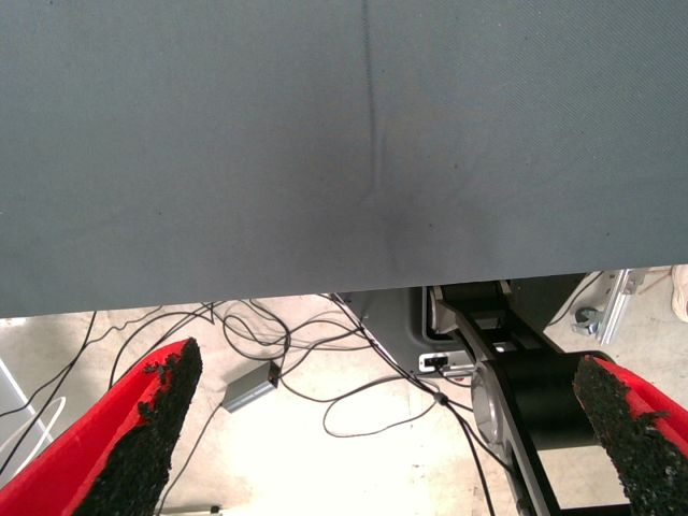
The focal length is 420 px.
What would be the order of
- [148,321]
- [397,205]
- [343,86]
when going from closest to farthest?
[343,86] < [397,205] < [148,321]

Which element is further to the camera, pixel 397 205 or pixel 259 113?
pixel 397 205

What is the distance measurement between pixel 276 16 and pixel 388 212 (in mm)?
114

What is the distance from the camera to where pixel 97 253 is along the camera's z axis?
0.25 m

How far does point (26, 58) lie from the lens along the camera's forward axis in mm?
197

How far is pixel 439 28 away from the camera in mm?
199

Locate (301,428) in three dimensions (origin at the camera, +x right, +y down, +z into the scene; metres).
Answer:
(-0.179, 0.598, 1.502)

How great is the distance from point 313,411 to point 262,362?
0.901ft

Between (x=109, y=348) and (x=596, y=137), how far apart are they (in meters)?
1.40

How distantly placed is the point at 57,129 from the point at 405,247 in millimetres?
199

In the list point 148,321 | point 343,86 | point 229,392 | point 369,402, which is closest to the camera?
point 343,86

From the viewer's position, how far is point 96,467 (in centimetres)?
6.1

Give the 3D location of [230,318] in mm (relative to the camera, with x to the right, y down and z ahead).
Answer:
(-364, 170, 1261)

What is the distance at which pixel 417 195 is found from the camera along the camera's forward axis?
24.0 centimetres

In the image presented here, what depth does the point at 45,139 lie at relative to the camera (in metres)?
0.21

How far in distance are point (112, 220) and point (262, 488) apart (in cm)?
171.4

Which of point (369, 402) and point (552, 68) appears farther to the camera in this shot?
point (369, 402)

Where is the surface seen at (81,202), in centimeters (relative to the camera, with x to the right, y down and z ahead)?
(-15.1, -3.3, 23.2)

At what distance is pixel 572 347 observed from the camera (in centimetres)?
129.9

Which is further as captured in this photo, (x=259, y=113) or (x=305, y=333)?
(x=305, y=333)

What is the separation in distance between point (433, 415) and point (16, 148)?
59.06 inches

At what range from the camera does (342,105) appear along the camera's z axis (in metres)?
0.21

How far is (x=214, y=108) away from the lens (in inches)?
8.32
